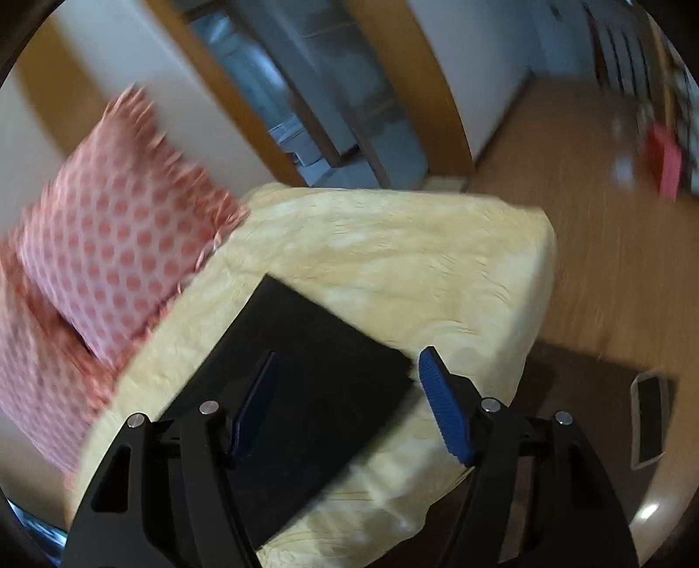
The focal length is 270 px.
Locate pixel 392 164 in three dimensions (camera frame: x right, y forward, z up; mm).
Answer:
(229, 1328, 633)

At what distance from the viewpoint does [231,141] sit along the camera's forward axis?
0.550 m

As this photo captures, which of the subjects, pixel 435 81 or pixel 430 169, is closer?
pixel 435 81

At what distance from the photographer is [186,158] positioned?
49.0 centimetres

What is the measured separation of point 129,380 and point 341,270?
1.357 ft

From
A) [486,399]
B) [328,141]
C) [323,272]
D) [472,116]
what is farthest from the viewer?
[328,141]

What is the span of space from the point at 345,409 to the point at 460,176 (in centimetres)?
160.2

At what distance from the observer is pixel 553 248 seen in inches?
6.23

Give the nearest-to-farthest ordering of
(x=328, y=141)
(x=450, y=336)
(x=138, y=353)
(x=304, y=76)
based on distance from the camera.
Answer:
(x=450, y=336) → (x=138, y=353) → (x=304, y=76) → (x=328, y=141)

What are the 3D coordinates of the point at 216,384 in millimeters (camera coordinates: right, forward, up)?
(-119, 208, -91)

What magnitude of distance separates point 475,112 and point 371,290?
1692 mm

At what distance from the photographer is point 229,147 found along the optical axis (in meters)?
0.554

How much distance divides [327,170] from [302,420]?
103.44 inches

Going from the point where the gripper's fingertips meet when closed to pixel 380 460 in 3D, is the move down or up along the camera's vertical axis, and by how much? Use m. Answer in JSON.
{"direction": "down", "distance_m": 0.056}

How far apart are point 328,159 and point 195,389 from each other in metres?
2.472

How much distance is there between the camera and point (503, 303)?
0.465ft

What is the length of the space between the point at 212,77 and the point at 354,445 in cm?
74.7

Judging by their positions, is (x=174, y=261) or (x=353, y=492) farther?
(x=174, y=261)

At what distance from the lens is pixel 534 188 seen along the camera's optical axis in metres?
1.082

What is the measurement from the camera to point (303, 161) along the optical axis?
2.626 metres

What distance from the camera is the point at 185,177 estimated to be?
0.412m

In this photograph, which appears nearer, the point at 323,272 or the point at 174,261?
the point at 323,272

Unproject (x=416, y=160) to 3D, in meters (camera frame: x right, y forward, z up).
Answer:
(0.404, 1.450, 0.732)

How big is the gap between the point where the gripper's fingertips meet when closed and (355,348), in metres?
0.040

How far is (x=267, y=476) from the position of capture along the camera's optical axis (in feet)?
0.438

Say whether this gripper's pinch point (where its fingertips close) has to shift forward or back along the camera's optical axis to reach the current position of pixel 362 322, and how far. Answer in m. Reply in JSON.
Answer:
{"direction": "forward", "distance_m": 0.051}

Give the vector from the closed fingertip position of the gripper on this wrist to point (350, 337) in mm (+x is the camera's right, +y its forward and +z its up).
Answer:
(0, 46, 0)
